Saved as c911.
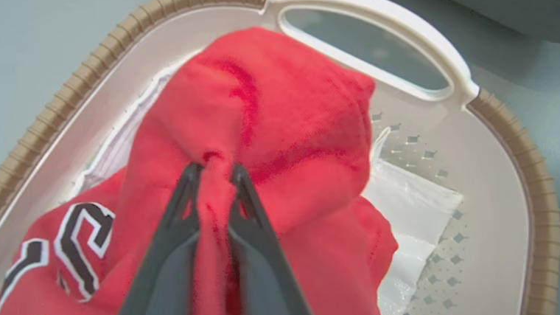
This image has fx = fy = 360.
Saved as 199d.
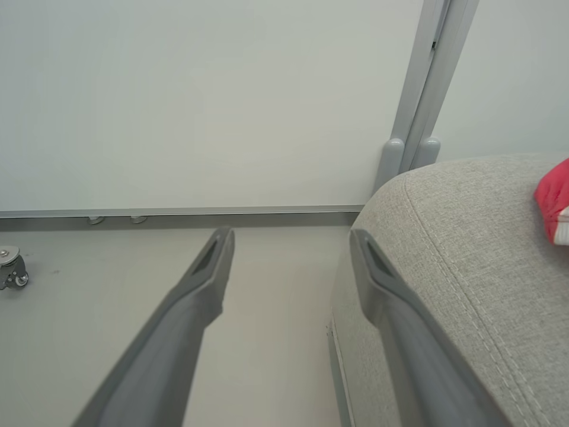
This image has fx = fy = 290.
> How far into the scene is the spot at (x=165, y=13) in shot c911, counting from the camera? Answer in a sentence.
The spot at (x=165, y=13) in shot c911 lies at roughly 168 millimetres from the camera.
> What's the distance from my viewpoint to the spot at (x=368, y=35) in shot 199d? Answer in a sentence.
The distance from the camera to the spot at (x=368, y=35) in shot 199d comes out to 406 millimetres.
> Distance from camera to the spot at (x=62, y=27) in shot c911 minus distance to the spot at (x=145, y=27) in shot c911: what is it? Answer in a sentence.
Along the optical axis, the spot at (x=62, y=27) in shot c911 lies beyond the spot at (x=145, y=27) in shot c911 by 129 millimetres.
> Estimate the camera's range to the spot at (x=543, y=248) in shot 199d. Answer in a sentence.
Looking through the camera, the spot at (x=543, y=248) in shot 199d is about 174 millimetres away.
